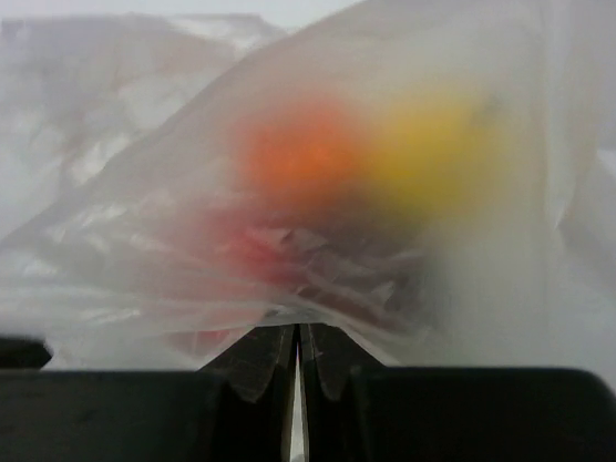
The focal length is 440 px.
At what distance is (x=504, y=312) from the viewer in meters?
0.244

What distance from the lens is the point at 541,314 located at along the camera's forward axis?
240 mm

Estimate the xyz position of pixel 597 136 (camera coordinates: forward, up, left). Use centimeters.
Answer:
(25.1, 5.3, -16.4)

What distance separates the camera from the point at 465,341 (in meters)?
0.245

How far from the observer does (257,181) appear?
267 mm

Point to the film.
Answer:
[112, 297]

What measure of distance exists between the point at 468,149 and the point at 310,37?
12.4 cm

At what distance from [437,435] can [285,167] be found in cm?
24.1

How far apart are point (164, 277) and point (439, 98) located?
20.1 centimetres

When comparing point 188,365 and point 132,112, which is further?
point 132,112

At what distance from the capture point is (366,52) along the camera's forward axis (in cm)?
27.7

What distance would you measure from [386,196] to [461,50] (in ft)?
0.333

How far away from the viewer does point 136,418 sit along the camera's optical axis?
0.031 m

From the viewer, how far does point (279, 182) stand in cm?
26.4

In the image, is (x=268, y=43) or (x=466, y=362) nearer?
(x=466, y=362)

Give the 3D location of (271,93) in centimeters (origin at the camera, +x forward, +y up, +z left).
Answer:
(28.0, 8.8, 2.3)

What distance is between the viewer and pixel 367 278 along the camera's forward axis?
25.5cm
